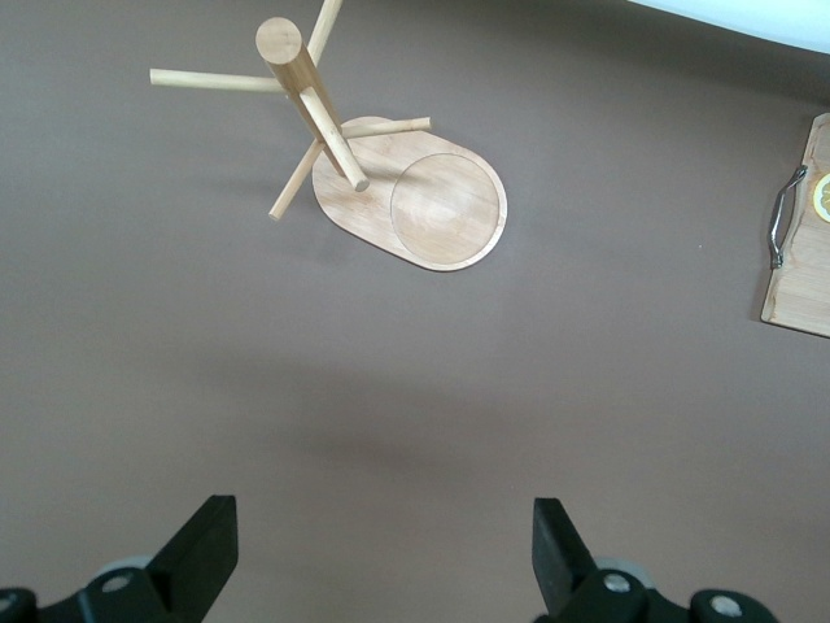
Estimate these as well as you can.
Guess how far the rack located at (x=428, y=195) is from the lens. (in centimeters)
54.6 cm.
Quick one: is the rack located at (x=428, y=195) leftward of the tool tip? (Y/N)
N.
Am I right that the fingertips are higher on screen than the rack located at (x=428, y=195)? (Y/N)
N.
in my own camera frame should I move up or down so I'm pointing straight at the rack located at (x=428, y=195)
Up.
